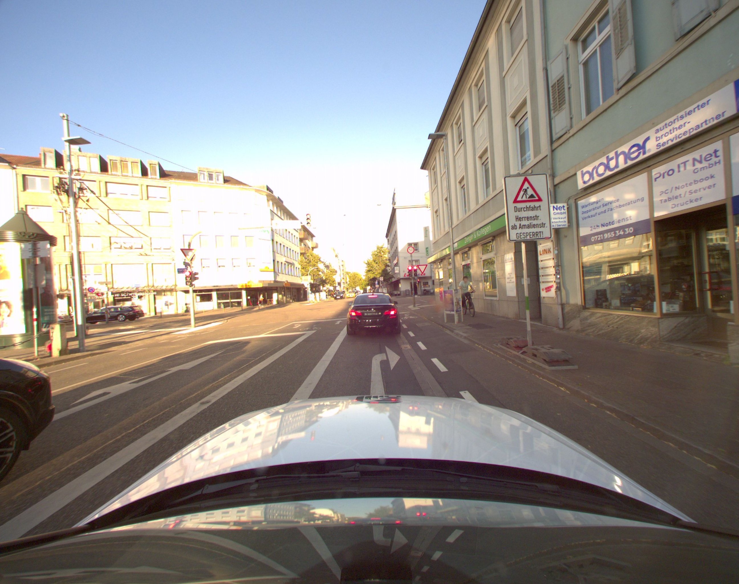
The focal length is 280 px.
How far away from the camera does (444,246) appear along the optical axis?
744 inches

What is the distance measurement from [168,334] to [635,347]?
56.1 ft

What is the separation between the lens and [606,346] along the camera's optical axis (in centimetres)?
535

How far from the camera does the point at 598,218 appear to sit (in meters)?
6.22

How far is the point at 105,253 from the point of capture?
3177 cm

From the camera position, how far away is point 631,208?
5394 mm

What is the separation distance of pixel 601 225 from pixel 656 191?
125 cm

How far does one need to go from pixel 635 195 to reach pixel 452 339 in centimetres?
488

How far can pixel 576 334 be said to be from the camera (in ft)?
21.6

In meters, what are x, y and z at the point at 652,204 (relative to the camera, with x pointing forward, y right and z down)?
(4.99, 5.02, -1.52)

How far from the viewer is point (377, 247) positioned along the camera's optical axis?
175 ft

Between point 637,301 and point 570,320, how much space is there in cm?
142

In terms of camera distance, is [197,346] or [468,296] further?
[468,296]

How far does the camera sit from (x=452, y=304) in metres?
10.3

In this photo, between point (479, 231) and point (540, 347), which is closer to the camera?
point (540, 347)

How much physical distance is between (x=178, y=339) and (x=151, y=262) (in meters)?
29.3

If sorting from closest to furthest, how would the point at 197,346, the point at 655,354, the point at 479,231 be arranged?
1. the point at 655,354
2. the point at 197,346
3. the point at 479,231

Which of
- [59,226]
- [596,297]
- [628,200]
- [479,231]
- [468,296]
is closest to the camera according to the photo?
[628,200]

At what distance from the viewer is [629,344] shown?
17.6ft

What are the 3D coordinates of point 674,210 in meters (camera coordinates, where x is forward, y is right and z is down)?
(4.66, 5.05, -1.33)

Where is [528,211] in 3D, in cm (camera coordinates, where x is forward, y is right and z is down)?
(526, 292, -148)

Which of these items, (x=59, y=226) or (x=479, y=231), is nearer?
(x=479, y=231)

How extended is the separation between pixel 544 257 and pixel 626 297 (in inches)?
84.5
